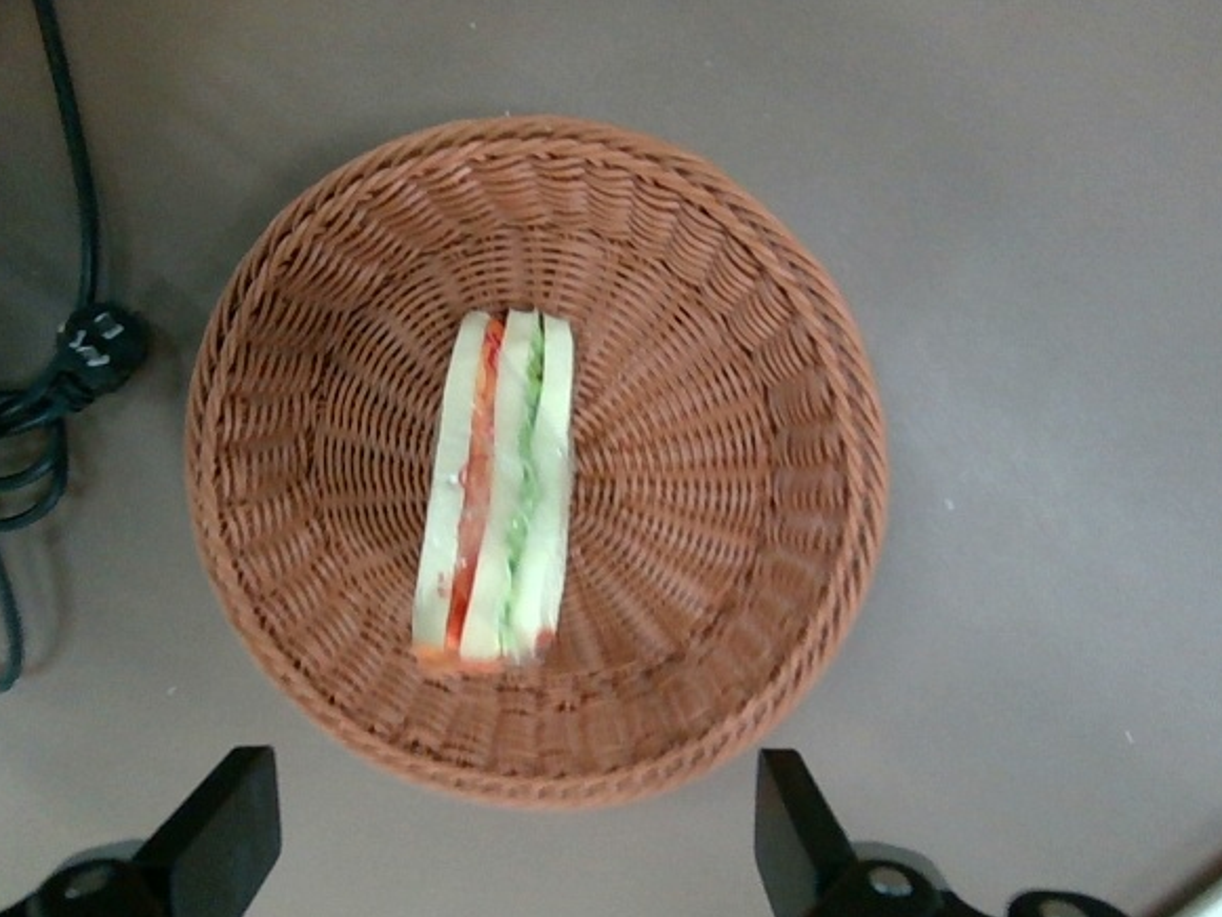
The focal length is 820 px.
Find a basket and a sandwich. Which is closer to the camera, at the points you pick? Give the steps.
Basket: pixel (749, 406), depth ≈ 36.7 cm
Sandwich: pixel (501, 491), depth ≈ 30.5 cm
Depths: 30.5 < 36.7
Answer: sandwich
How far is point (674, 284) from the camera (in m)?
0.359
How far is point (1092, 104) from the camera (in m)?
0.337
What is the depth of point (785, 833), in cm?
12.3
